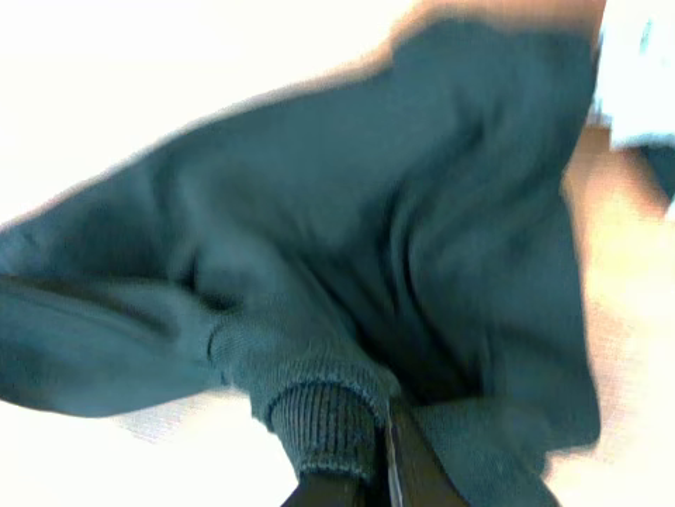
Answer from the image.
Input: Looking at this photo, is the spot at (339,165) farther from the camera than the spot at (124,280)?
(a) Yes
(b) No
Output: (b)
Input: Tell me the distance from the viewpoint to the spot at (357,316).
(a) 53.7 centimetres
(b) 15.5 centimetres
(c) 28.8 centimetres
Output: (c)
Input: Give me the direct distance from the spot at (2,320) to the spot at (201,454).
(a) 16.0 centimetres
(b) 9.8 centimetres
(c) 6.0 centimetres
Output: (a)
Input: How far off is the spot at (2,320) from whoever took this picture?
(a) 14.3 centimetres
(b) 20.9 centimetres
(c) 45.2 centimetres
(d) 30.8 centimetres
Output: (d)
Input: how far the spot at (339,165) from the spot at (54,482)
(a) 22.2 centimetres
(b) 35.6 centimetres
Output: (b)
